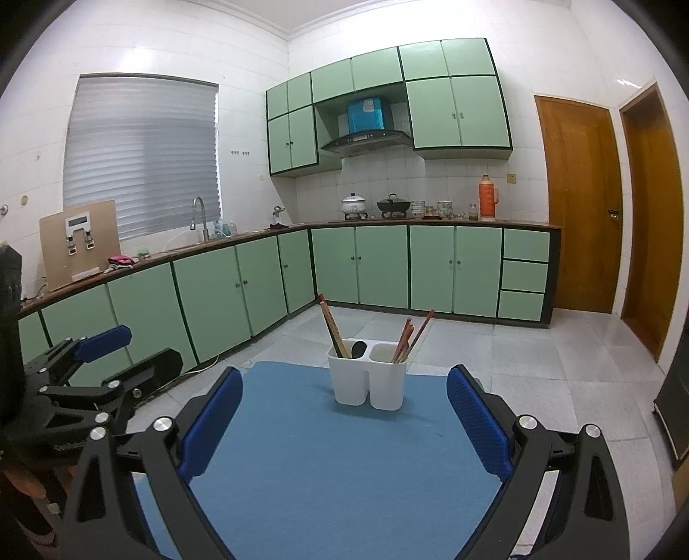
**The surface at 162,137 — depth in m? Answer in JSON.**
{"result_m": 1.45}

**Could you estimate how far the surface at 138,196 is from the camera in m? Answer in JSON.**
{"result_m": 1.40}

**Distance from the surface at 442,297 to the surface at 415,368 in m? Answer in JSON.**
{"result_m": 0.77}

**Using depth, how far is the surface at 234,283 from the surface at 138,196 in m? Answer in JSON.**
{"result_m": 1.03}

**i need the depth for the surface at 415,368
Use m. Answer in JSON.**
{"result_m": 1.44}

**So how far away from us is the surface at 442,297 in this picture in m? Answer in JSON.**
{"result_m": 1.99}

